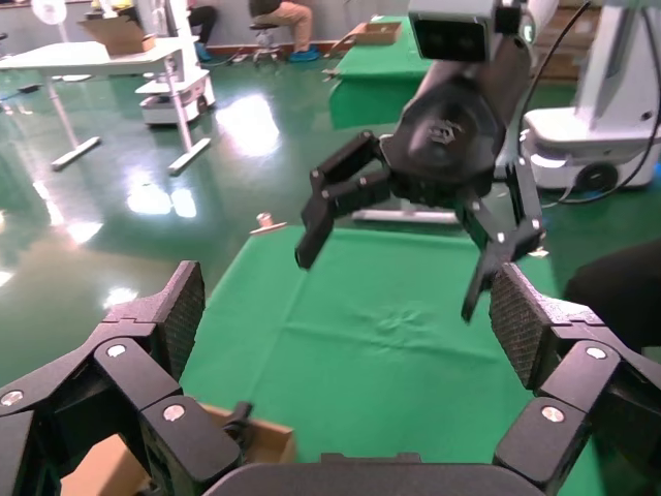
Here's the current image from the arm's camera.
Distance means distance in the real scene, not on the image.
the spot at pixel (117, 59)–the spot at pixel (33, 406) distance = 265.1 cm.
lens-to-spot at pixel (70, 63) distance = 229.3 cm.
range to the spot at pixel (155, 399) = 8.9 cm.
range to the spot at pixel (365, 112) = 160.9 cm.
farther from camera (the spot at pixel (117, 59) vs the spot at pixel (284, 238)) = The spot at pixel (117, 59).
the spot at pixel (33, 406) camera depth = 8.8 cm.
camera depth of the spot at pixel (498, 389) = 61.3 cm.
